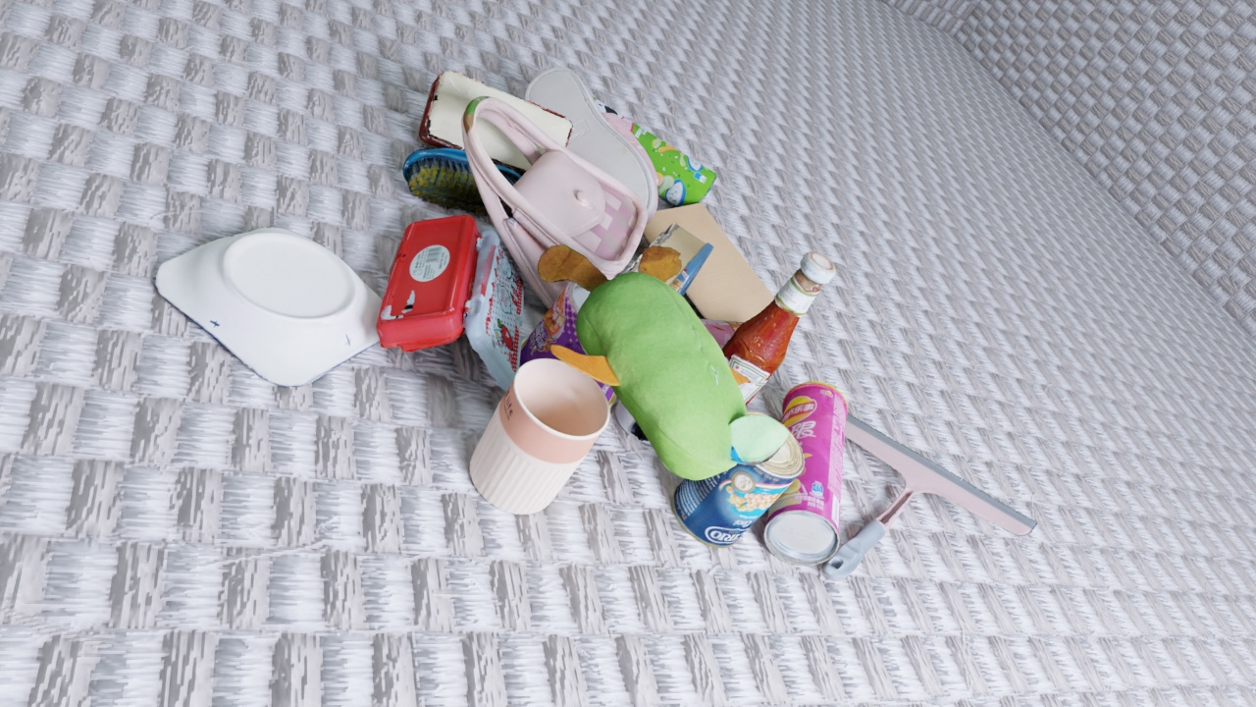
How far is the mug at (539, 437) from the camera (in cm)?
74.4
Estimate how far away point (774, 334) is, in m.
0.886
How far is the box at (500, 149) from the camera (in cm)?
106.0
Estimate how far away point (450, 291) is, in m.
0.803
